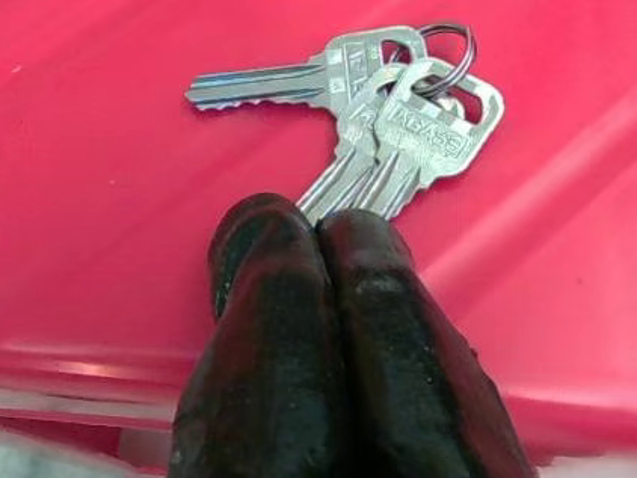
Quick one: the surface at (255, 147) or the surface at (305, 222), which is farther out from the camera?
The surface at (255, 147).
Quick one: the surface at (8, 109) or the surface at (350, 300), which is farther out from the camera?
The surface at (8, 109).
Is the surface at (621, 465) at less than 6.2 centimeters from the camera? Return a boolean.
False
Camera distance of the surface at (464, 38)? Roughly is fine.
12 centimeters.
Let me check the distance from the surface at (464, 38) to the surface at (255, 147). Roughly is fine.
5 centimeters.
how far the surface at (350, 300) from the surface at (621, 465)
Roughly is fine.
7 centimeters.
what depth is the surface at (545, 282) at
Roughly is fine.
10 centimeters.
